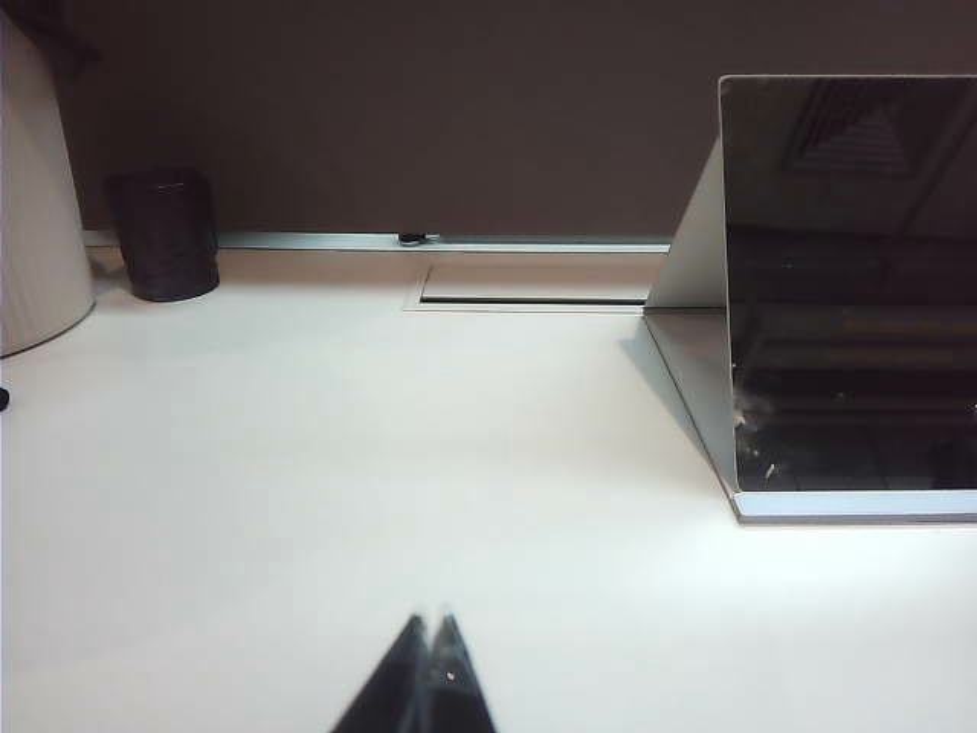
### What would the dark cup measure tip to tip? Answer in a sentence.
I make the dark cup about 11.8 cm.

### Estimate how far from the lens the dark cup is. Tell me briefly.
Close to 58.9 cm.

